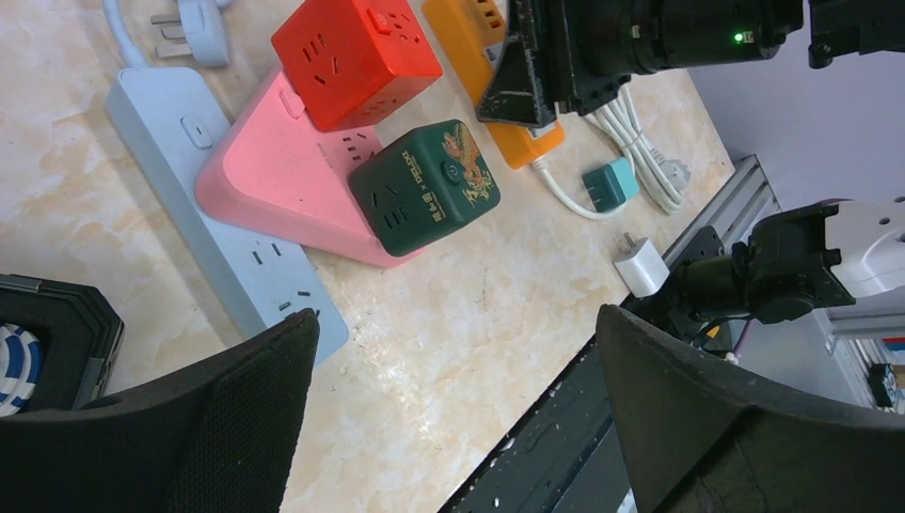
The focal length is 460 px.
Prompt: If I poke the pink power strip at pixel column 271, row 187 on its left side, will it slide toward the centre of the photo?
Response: yes

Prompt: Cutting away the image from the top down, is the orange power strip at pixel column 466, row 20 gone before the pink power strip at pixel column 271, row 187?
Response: yes

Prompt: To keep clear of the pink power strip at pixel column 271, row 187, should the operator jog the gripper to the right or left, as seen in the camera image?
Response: right

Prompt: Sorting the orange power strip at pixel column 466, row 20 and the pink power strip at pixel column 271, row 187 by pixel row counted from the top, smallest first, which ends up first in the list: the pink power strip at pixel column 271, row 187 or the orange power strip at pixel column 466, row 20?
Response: the orange power strip

